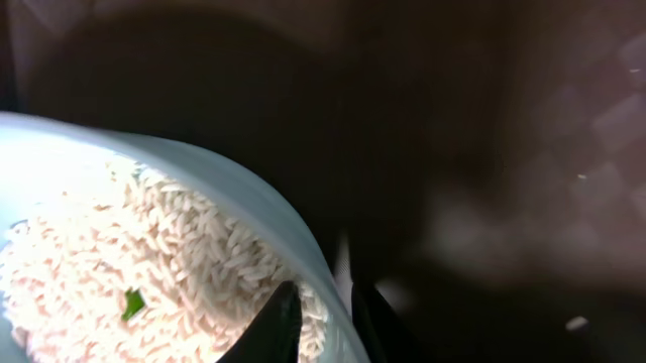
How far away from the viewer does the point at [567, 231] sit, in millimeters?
94 millimeters.

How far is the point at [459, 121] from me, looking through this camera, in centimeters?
8.7 centimeters.

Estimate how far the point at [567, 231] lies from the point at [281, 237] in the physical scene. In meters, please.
0.082 meters.

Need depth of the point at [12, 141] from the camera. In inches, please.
3.2 inches.

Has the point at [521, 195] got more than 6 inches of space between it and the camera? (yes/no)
No.

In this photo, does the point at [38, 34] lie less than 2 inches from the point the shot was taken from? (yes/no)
No.

